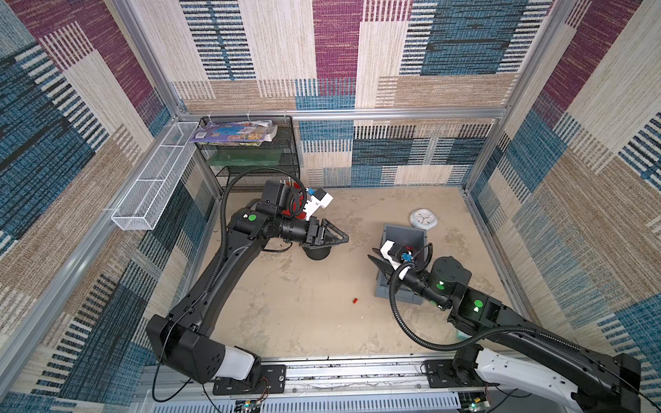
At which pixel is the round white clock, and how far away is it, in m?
(426, 219), 1.086 m
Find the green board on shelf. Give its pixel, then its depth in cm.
(228, 157), 100.0 cm
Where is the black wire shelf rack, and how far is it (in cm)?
(233, 152), 105.0 cm
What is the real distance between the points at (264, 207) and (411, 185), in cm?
88.7
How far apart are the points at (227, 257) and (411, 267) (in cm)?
38.9
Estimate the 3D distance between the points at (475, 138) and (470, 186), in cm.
25.2
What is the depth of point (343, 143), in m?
1.09
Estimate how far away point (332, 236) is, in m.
0.68
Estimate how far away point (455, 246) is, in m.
1.03
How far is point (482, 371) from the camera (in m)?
0.62
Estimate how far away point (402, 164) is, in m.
1.19
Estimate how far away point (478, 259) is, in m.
1.00
